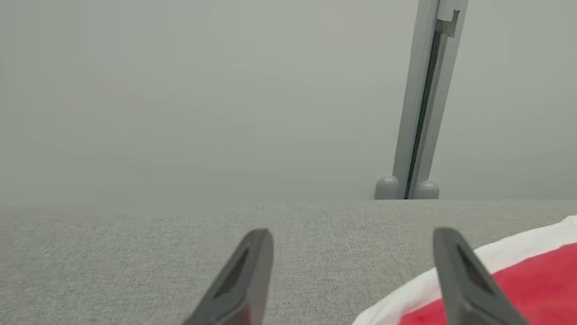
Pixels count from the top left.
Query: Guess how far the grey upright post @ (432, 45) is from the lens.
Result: 59.5 centimeters
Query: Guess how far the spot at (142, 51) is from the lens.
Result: 60.0 centimeters
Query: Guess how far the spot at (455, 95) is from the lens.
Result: 60.5 centimeters
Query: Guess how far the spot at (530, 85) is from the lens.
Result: 59.0 centimeters
